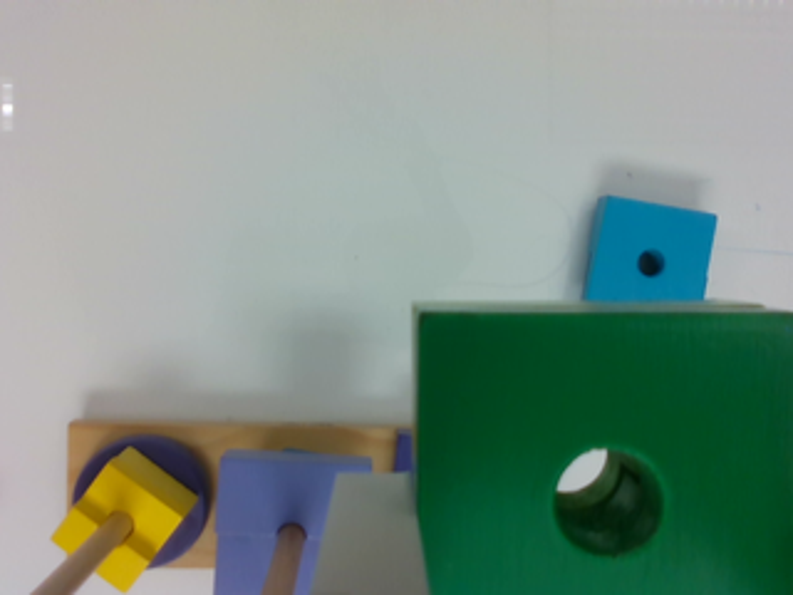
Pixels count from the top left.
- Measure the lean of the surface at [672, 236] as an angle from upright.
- About 90 deg
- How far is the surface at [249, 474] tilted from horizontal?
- About 6 deg
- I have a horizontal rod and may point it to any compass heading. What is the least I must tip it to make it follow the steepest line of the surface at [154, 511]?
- About 3 deg
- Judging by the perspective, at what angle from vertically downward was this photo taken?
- About 2 deg
